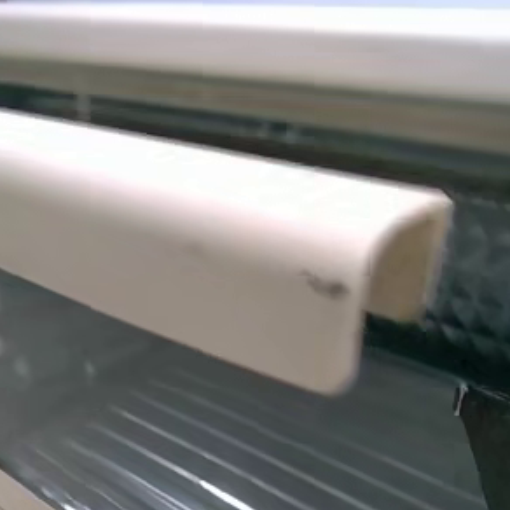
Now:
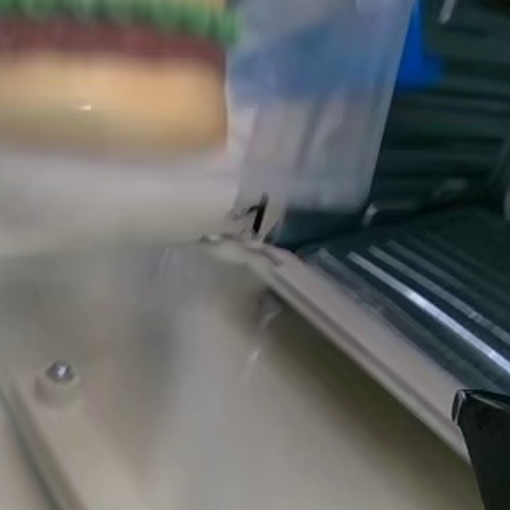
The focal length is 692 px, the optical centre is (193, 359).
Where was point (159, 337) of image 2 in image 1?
out of view
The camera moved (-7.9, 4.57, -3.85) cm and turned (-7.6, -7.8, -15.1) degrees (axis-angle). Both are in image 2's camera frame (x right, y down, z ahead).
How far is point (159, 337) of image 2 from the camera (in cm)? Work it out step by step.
Match in image 1: out of view, so can't triangulate
Estimated depth: about 30.2 cm
